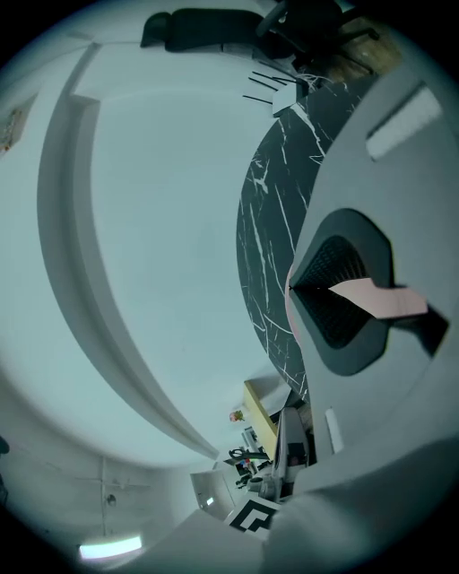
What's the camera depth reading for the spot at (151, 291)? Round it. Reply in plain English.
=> In this image, the depth of the spot at (151, 291) is roughly 55 cm.
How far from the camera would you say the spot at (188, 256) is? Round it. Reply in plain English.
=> Seen from the camera, the spot at (188, 256) lies at a depth of 56 cm.
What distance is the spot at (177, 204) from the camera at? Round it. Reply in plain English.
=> The camera depth at the spot at (177, 204) is 48 cm.
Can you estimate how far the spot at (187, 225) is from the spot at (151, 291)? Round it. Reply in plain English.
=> The actual distance between the spot at (151, 291) and the spot at (187, 225) is close to 32 cm.
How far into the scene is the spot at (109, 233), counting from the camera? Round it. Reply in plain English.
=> From the lens, the spot at (109, 233) is about 43 cm away.
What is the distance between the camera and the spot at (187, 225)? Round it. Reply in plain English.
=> Along the camera's viewing axis, the spot at (187, 225) is 52 cm out.
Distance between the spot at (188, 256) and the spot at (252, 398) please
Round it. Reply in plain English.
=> A string stretched from the spot at (188, 256) to the spot at (252, 398) would measure 105 cm.
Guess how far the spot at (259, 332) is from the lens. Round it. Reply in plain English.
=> The distance from the camera to the spot at (259, 332) is 56 cm.
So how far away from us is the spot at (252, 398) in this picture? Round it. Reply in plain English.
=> The spot at (252, 398) is at a depth of 82 cm.
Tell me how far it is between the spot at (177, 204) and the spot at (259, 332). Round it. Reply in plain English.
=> The actual distance between the spot at (177, 204) and the spot at (259, 332) is close to 63 cm.
